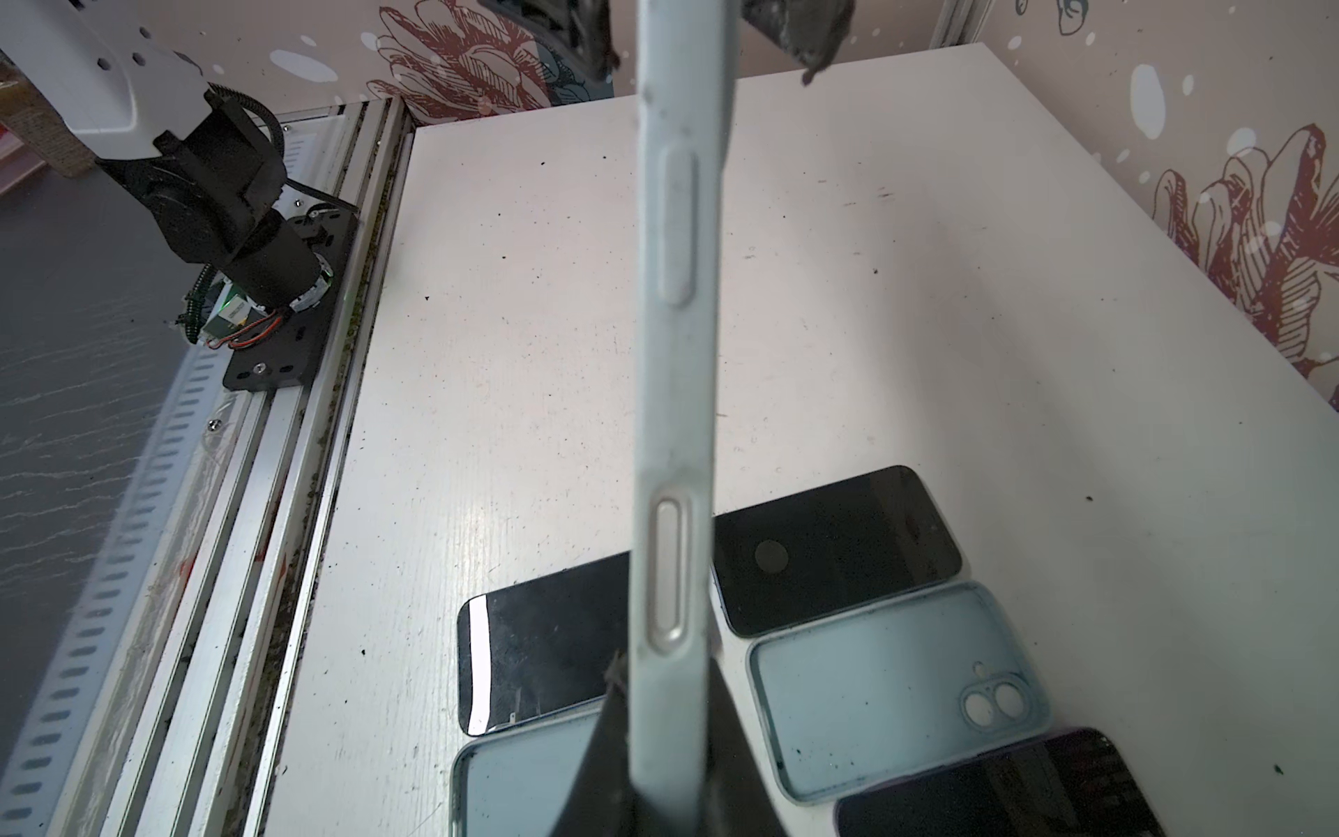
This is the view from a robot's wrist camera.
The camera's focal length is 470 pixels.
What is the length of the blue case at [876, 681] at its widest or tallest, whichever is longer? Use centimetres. I'd say 15.1 cm.
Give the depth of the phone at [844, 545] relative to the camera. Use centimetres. Somewhere near 29.3 cm.
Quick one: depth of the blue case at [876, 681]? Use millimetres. 262 mm from the camera.
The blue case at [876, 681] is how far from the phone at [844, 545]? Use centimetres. That's roughly 7.1 cm.
